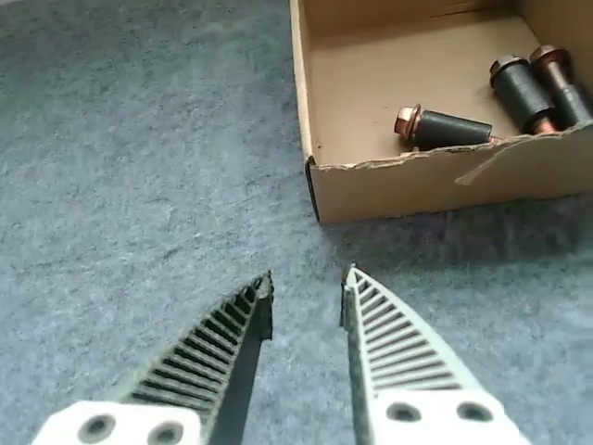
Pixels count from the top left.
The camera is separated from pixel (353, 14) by 27.2 centimeters.
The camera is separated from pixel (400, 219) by 20.5 centimeters.
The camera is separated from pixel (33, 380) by 19.2 centimeters.
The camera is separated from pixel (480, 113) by 23.0 centimeters.
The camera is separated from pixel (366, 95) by 25.2 centimeters.
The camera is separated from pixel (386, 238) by 20.1 centimeters.
